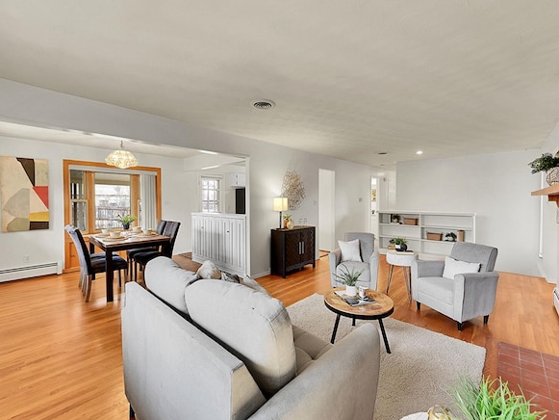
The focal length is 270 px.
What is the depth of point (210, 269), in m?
1.760
